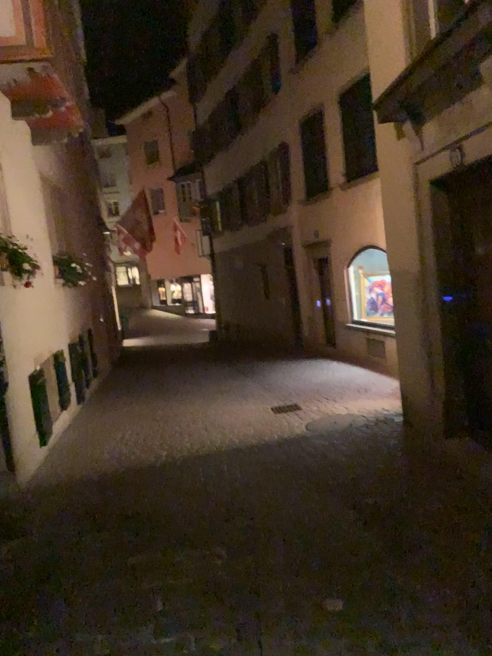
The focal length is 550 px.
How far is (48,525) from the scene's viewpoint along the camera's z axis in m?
4.05

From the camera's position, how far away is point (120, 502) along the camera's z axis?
4441mm

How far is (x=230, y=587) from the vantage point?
2.92 meters

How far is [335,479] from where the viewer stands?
174 inches

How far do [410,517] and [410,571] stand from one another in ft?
2.27

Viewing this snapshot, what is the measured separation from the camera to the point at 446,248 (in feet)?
15.3

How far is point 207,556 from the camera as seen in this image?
3.30 meters

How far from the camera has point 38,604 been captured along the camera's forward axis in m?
2.96

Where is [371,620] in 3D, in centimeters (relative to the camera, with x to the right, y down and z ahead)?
(58, 136, 248)

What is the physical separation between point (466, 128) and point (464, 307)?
1.59 metres

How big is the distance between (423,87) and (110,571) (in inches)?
157

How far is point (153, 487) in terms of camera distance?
15.6 feet

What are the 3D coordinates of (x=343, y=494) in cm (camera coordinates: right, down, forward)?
(73, 129, 406)

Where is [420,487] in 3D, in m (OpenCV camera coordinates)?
(1.29, 1.22, 4.02)

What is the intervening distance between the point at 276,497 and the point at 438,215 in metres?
2.65

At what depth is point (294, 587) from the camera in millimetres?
2844
